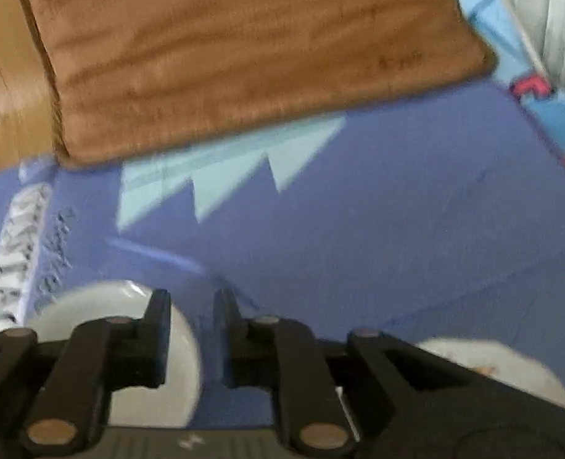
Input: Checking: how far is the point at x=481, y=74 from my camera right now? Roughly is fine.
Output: 12 inches.
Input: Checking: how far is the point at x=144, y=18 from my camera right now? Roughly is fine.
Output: 13 inches.
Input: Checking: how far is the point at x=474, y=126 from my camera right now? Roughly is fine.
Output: 11 inches.
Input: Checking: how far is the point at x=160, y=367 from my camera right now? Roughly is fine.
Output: 4 inches.
